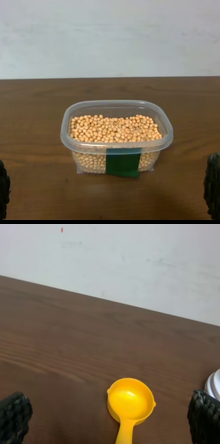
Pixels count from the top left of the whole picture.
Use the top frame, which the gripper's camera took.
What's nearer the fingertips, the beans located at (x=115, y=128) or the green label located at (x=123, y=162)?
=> The green label.
